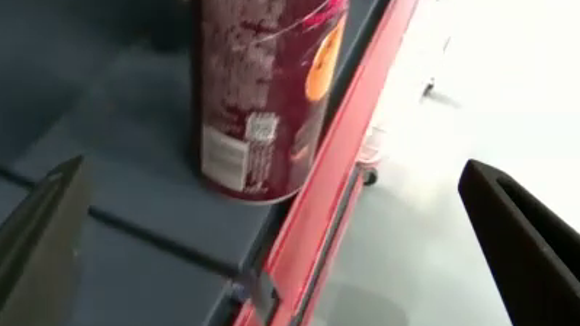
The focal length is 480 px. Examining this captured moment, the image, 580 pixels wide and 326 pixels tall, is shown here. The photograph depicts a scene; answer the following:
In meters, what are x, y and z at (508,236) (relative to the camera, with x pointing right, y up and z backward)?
(0.046, -0.016, -0.106)

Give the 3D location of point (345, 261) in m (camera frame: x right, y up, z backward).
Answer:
(0.148, -0.271, -1.321)

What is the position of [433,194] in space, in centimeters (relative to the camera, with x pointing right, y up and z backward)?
(44.3, -10.1, -154.4)

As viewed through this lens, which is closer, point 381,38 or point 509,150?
point 381,38

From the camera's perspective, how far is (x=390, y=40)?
1.303 feet

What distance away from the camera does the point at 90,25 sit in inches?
13.43

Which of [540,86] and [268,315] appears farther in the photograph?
[540,86]

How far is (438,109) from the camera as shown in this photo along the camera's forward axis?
5.952 feet

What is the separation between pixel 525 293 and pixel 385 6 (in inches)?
13.10

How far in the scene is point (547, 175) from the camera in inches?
65.39

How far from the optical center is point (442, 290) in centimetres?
131.7

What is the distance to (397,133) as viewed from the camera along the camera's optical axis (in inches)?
66.92

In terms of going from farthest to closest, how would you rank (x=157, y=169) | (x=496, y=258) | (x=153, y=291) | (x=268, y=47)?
(x=157, y=169), (x=153, y=291), (x=268, y=47), (x=496, y=258)

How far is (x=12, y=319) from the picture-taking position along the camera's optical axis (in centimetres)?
7.8

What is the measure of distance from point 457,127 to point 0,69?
5.438 feet

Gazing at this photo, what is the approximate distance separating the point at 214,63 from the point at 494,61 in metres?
2.068

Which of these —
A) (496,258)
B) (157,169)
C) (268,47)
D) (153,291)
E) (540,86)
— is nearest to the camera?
(496,258)

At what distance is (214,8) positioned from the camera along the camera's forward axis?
179 millimetres

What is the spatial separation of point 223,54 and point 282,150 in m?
0.055

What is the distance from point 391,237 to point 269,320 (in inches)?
47.80

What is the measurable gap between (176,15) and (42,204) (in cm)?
28.8

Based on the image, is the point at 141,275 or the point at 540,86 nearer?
the point at 141,275

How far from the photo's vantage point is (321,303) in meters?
1.218
